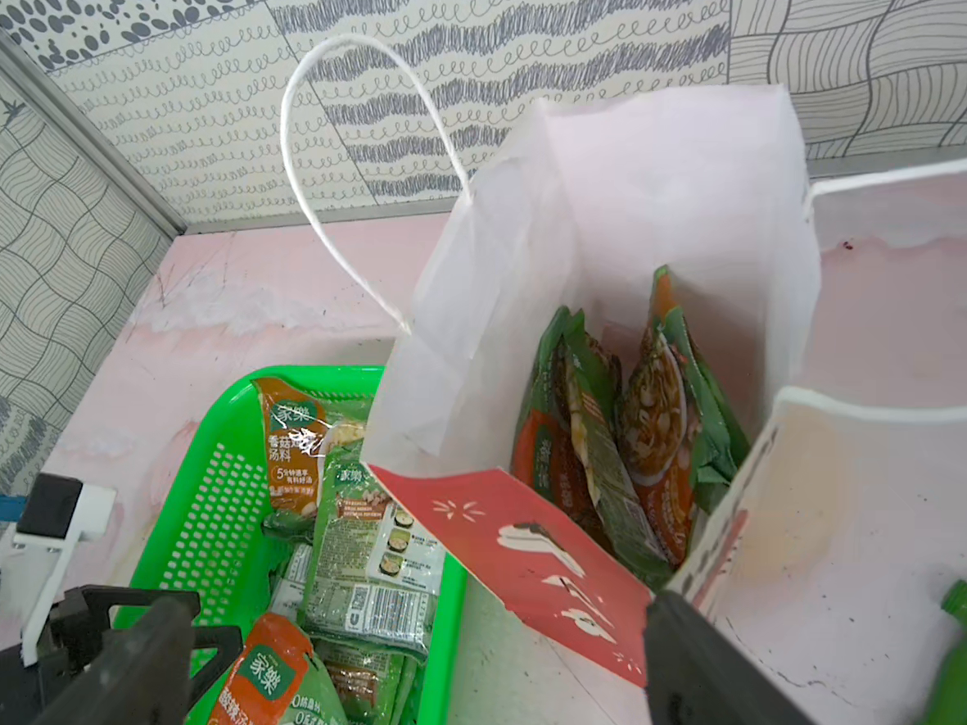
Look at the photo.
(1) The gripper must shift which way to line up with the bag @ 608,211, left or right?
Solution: right
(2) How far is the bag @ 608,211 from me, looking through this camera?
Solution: 33.0 cm
